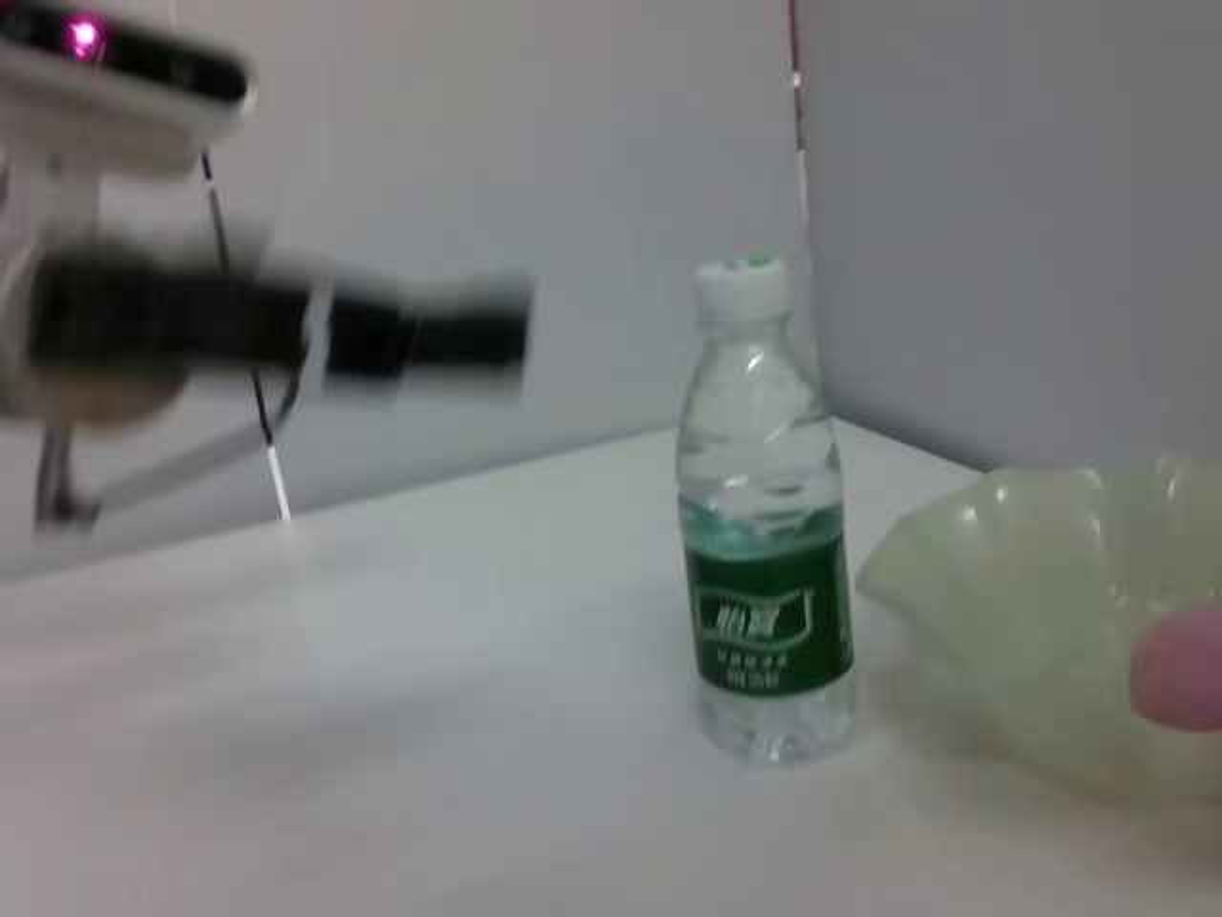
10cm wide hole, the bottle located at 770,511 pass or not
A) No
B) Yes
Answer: B
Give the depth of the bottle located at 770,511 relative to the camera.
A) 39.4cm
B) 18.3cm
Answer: A
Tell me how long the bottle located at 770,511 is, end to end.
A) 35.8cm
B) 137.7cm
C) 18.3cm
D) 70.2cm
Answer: C
